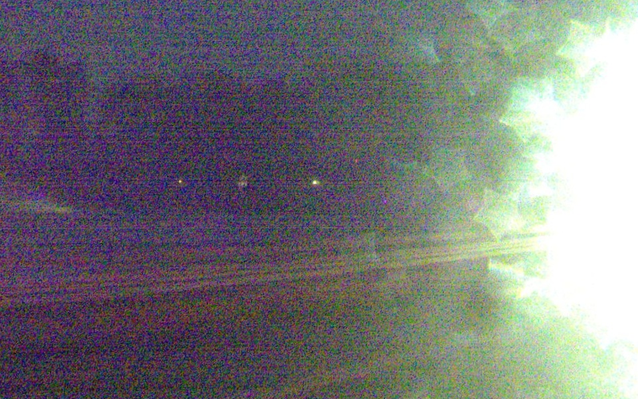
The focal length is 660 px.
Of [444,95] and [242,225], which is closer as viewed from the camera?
[444,95]

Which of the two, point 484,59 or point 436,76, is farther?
point 484,59

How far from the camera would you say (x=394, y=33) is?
2450 millimetres

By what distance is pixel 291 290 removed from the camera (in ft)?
30.4

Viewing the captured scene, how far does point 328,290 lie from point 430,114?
41.3 feet

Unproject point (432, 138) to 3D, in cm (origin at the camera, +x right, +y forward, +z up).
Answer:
(342, 2009, 176)

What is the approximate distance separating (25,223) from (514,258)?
5991 centimetres

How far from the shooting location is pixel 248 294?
8946 millimetres

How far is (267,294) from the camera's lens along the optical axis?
9.01 m

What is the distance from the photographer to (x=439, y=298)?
10.8 metres

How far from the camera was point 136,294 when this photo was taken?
8.41 meters

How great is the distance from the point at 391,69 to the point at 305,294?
13.5 m

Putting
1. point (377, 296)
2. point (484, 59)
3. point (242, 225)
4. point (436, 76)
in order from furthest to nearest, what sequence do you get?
point (242, 225) → point (484, 59) → point (436, 76) → point (377, 296)

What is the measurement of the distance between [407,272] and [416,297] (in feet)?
1.52

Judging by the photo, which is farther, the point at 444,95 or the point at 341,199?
the point at 444,95

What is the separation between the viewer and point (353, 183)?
19763mm

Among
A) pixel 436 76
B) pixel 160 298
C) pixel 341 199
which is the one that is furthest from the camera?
pixel 436 76

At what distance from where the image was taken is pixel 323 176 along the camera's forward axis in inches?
760

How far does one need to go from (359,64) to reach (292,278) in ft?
42.1

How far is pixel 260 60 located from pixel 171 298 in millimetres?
6549

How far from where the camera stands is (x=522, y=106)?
27.6 metres

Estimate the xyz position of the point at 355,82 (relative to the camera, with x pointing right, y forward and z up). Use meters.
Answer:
(1.19, 21.22, 3.63)

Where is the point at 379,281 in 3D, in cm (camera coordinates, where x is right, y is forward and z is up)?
(96, 1063, -127)
